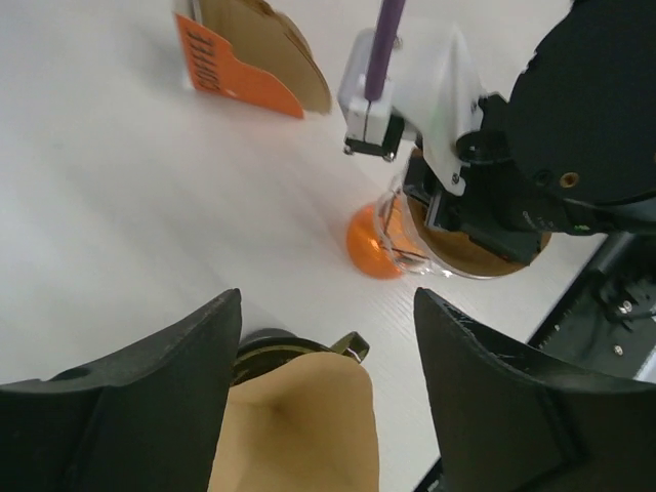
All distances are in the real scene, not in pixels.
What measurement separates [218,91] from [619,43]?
1.338 feet

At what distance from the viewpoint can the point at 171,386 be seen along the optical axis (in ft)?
0.274

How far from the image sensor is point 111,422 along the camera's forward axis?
0.061 meters

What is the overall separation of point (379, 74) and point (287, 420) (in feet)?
0.687

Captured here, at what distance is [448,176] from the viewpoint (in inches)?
7.95

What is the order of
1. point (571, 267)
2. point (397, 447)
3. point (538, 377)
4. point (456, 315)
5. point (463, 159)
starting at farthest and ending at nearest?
point (571, 267) → point (397, 447) → point (463, 159) → point (456, 315) → point (538, 377)

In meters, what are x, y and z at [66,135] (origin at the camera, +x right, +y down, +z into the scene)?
(-0.278, -0.119, 0.415)

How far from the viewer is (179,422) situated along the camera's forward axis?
0.088 m

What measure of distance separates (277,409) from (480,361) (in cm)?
20.3

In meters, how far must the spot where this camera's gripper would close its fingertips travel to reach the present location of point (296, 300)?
0.290

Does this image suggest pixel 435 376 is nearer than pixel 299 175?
Yes

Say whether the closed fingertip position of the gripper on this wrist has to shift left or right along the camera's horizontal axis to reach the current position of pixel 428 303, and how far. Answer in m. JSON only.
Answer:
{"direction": "right", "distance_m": 0.032}

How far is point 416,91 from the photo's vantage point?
17.8cm

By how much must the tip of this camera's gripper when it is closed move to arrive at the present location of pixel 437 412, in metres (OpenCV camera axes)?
(0.033, 0.030, -0.032)

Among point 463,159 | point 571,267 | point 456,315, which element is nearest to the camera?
point 456,315

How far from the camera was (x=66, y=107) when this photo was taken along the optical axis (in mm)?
419

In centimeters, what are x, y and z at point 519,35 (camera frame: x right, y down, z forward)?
(25.5, -29.0, 53.8)

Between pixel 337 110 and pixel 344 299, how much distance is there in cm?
22.3

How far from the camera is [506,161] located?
7.78 inches

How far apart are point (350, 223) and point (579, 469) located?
407 mm

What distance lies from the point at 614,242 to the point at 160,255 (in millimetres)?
553

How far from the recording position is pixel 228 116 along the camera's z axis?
450 mm

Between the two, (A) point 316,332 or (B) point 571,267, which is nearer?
(A) point 316,332

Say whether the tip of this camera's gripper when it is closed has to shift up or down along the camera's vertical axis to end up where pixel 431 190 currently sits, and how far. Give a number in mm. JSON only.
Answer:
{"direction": "up", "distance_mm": 49}

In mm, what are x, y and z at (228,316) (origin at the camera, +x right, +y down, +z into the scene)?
(-33, 21, 128)

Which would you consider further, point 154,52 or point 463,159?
point 154,52

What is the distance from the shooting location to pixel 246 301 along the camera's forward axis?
0.425 metres
